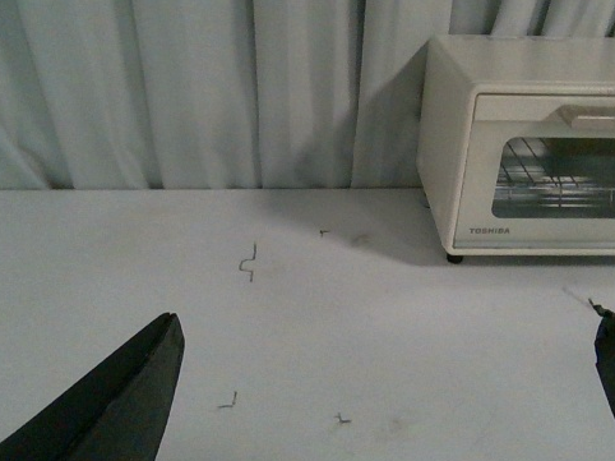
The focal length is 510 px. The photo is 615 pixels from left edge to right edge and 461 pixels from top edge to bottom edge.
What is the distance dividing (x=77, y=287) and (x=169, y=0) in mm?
307

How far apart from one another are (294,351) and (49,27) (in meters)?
0.419

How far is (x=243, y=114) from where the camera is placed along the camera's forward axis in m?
0.607

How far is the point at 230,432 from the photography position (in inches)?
14.79

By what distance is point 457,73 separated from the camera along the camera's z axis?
0.453m

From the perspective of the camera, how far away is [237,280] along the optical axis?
1.716 feet

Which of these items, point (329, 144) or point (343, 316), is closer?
point (343, 316)

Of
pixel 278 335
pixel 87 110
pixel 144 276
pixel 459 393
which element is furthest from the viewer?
pixel 87 110

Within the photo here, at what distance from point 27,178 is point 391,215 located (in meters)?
0.459

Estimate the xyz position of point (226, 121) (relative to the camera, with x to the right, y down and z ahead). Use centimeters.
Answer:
(-9.7, -13.0, 61.1)

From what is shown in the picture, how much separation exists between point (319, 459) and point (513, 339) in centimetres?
20.7

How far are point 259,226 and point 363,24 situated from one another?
10.10 inches

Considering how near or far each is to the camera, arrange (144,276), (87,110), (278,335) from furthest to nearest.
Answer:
1. (87,110)
2. (144,276)
3. (278,335)

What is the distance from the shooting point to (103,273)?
53.2cm

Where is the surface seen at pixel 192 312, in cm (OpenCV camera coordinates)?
(-10.8, 7.6, 48.6)

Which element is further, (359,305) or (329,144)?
(329,144)

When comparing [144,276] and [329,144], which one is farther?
[329,144]

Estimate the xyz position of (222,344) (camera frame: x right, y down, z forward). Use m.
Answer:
(-0.074, 0.099, 0.452)

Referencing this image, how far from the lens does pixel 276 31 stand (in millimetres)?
544

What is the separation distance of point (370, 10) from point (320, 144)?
169 mm

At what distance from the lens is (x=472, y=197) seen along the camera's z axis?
47.3 centimetres

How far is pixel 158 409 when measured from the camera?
92 mm

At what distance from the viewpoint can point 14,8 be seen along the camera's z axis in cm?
54.3
